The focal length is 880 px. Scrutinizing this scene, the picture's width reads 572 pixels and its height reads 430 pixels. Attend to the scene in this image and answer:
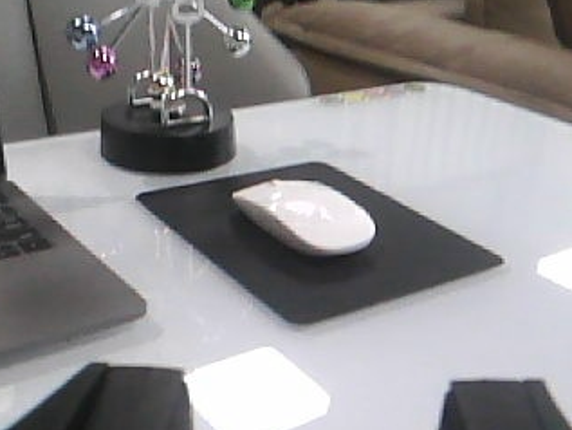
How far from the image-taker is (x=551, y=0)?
5.009 feet

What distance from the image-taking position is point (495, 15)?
1756 millimetres

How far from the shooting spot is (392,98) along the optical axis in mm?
903

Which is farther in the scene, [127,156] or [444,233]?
[127,156]

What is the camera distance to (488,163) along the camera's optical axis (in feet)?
2.42

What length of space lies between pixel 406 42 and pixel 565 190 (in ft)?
2.94

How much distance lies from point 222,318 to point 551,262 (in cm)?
22.3

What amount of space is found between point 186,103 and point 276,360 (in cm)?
30.1

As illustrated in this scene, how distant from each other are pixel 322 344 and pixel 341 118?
40.7 cm

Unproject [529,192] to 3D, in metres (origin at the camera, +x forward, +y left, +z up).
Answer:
(0.677, -0.188, 0.017)

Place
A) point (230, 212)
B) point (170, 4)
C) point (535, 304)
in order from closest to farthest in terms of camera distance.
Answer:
1. point (535, 304)
2. point (230, 212)
3. point (170, 4)

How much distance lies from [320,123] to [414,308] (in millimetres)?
343

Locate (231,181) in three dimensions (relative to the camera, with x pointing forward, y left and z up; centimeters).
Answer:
(66.0, 4.0, 2.5)

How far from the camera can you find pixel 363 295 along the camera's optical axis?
19.97 inches

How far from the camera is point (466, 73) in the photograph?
1.43 m

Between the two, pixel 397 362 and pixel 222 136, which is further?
pixel 222 136

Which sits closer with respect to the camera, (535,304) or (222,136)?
(535,304)

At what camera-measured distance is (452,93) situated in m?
0.94

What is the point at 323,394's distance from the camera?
421 millimetres

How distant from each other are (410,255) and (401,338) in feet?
0.33

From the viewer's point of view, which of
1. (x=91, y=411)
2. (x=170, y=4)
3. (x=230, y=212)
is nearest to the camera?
(x=91, y=411)

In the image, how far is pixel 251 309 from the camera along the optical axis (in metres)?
0.49

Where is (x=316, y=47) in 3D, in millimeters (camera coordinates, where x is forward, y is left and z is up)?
(1683, -59, 317)
